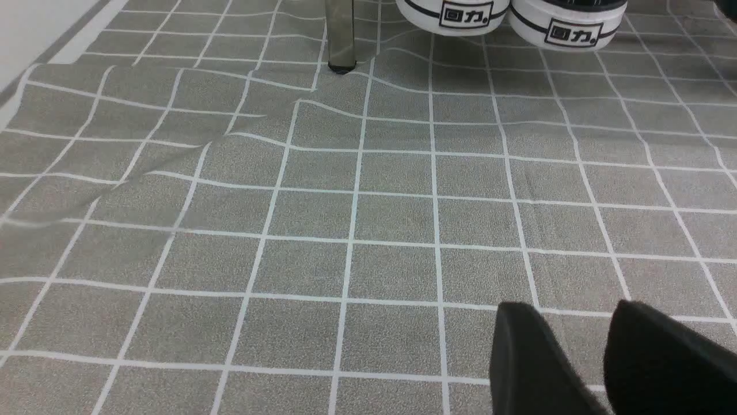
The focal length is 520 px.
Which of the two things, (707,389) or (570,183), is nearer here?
(707,389)

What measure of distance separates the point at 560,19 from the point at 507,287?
0.167 metres

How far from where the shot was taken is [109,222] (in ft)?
0.968

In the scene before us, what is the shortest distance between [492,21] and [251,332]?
236mm

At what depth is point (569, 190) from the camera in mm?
327

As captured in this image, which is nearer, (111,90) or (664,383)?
(664,383)

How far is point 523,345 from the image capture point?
0.315 ft

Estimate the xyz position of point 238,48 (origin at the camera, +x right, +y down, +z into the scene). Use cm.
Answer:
(-11.4, -14.3, 44.9)

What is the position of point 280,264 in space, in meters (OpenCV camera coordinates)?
(-0.048, 0.027, 0.277)

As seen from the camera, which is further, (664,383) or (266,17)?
(266,17)

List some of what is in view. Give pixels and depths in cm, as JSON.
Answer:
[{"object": "shelf leg", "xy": [340, 35], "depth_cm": 40.4}]

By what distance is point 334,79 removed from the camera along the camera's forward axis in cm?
41.4

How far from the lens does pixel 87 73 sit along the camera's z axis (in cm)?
40.7

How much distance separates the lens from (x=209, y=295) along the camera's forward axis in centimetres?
26.2

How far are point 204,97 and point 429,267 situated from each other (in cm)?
22.6

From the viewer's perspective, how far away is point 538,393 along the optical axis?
0.275ft

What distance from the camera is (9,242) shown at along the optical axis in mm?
283

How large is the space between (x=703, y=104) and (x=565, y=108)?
113 millimetres
